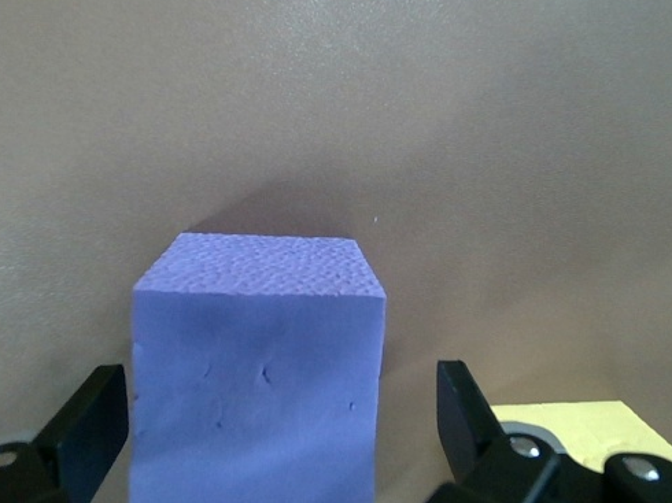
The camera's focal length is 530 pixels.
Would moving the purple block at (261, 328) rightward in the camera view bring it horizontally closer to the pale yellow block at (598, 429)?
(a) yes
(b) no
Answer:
(a) yes
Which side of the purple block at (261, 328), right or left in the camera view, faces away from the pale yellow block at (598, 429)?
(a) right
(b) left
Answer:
(b) left
